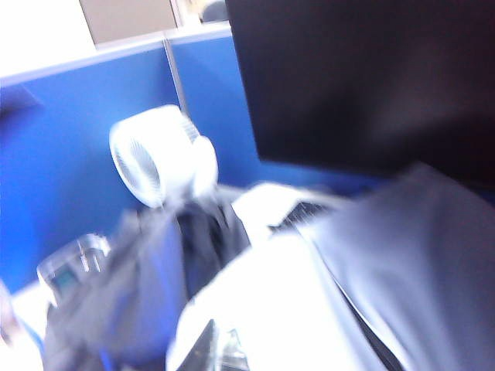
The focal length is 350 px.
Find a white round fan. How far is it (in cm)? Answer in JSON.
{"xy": [164, 160], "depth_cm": 75.0}
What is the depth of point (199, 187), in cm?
80.9
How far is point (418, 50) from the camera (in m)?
0.465
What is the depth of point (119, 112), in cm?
86.3
